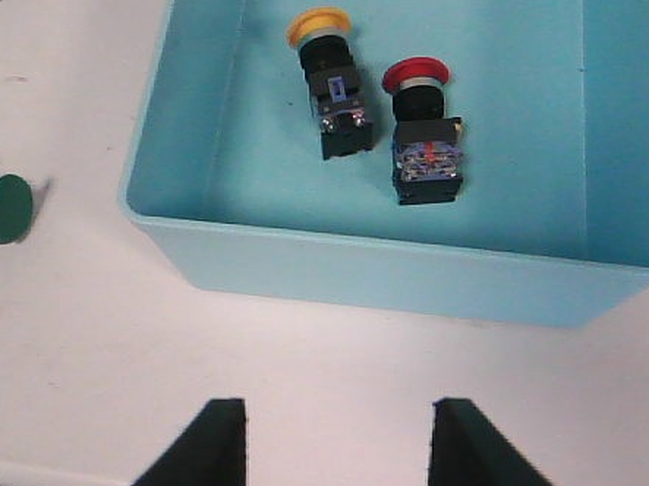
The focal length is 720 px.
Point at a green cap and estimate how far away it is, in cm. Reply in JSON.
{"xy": [5, 214], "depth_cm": 38.2}
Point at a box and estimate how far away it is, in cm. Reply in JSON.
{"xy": [567, 220], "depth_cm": 39.8}
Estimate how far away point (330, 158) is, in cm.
41.5
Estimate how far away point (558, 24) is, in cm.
45.0
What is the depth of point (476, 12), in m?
0.45
